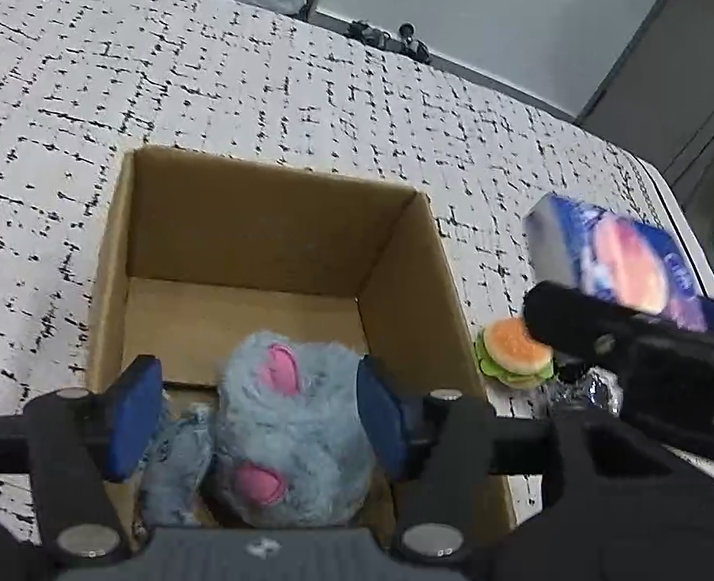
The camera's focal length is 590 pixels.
The spot at (698, 39): more than 61 cm from the lens or not? True or false?

True

Depth to the spot at (5, 88), please.

~38 cm

Could you tell me how far apart the spot at (283, 298) and the spot at (702, 286) really are?

~53 cm

please estimate depth for the spot at (702, 286)

~62 cm

Need the camera-distance difference: the spot at (321, 92) minus the spot at (464, 444).

~45 cm

Of the spot at (347, 187) and the spot at (283, 298), which one is farther from the camera?

The spot at (283, 298)

